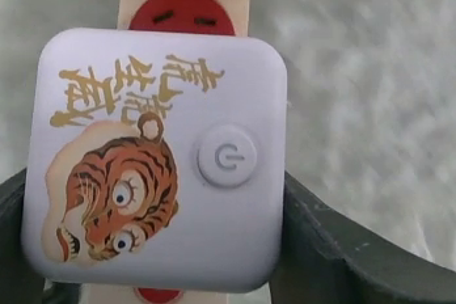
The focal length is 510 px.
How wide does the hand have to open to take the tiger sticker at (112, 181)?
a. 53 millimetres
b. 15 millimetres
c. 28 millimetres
c
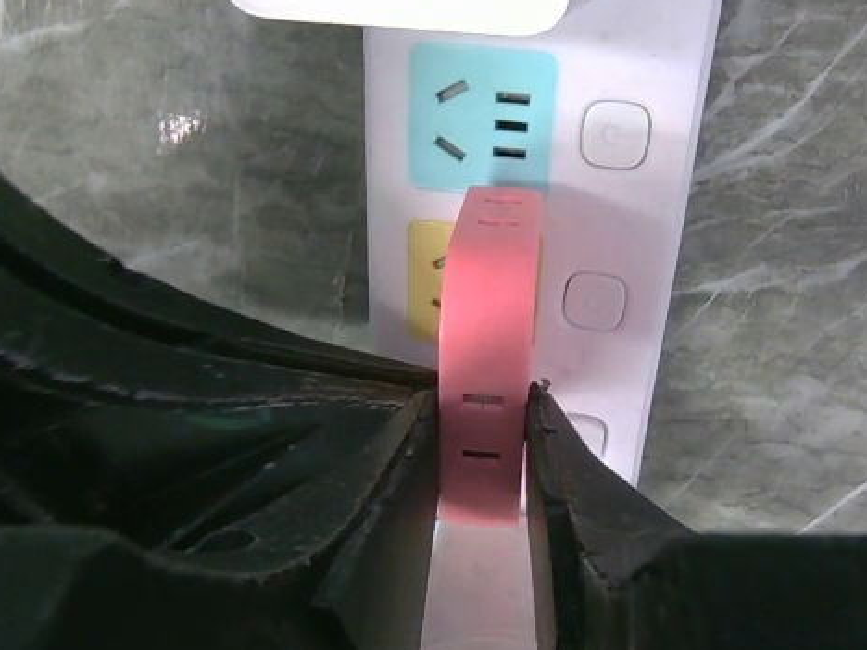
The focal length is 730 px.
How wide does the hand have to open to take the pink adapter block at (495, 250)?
17 millimetres
